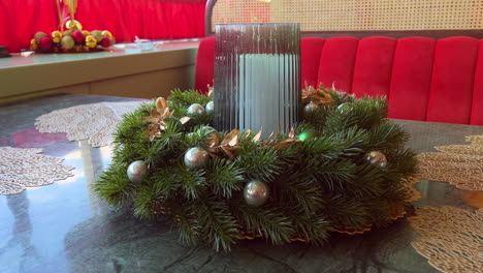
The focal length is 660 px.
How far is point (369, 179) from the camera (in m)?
0.823
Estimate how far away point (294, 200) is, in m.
0.812
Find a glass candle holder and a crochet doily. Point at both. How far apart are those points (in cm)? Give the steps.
Glass candle holder: pixel (257, 77), depth ≈ 87.5 cm
Crochet doily: pixel (87, 121), depth ≈ 148.1 cm
Gap in the image plane ≈ 37.1 cm
Depth gap = 148.1 - 87.5 = 60.6 cm
Distance = √(gap in the image plane² + depth gap²) = √(37.1² + 60.6²) = 71.1 cm
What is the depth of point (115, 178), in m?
0.867
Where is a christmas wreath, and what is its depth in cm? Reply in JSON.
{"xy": [261, 171], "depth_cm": 79.5}
